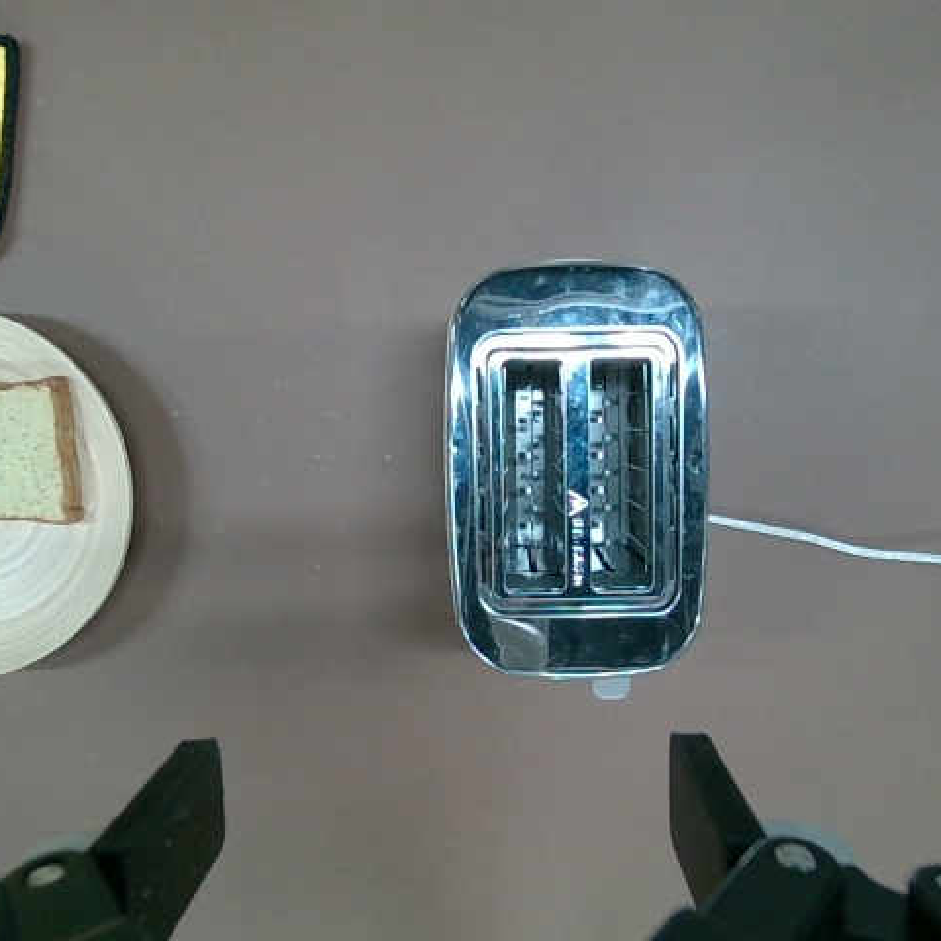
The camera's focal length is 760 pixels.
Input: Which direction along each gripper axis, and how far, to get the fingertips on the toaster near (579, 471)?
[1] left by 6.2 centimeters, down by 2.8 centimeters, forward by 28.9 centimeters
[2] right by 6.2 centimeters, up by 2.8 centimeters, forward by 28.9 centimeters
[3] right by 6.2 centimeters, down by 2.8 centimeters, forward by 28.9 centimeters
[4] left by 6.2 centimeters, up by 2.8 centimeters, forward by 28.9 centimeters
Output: [2] right by 6.2 centimeters, up by 2.8 centimeters, forward by 28.9 centimeters
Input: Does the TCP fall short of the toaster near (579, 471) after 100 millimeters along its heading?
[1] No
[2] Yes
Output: [2] Yes
